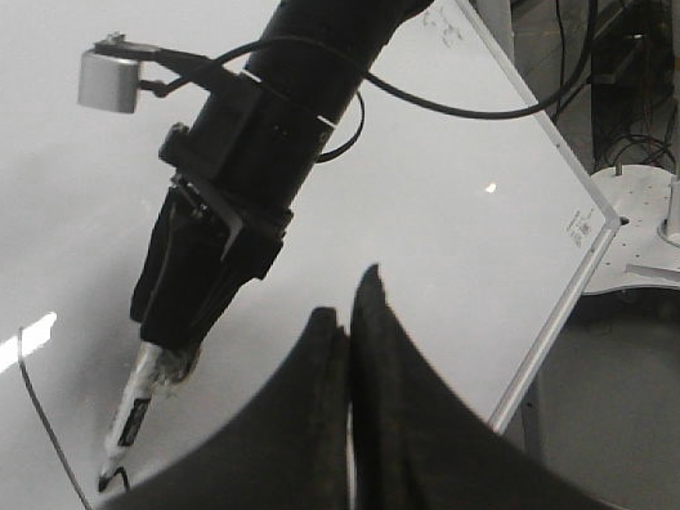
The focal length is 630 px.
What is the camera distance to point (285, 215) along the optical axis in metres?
0.326

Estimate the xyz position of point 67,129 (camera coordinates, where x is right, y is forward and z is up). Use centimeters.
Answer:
(-17.8, 41.6, 8.3)

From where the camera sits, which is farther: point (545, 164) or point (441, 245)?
point (545, 164)

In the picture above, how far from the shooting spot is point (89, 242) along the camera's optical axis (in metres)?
0.402

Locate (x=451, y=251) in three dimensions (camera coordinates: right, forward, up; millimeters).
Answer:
(100, 566, 3)

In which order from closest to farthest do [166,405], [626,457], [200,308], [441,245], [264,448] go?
[264,448] → [200,308] → [166,405] → [441,245] → [626,457]

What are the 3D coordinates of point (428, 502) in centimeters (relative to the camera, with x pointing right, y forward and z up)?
(0.8, 6.2, -2.3)

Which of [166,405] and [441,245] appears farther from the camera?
[441,245]

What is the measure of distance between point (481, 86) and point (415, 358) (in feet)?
2.070

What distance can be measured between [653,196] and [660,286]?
0.618 meters

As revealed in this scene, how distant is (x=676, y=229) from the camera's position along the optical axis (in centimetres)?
210.5

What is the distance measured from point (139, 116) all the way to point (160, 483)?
1.369 feet

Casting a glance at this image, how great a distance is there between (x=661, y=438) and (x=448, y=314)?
1.210m

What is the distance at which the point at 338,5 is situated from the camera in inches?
11.38

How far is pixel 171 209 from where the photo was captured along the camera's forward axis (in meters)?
0.318

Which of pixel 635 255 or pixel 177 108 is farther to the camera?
pixel 635 255

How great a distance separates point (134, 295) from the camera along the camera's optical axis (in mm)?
347

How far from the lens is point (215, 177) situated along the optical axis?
0.301 m

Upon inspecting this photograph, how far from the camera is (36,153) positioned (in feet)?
1.316

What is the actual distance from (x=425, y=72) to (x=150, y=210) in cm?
33.5

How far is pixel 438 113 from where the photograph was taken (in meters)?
0.618

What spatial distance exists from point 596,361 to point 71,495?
1.637 m

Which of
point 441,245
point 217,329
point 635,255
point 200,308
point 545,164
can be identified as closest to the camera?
point 200,308
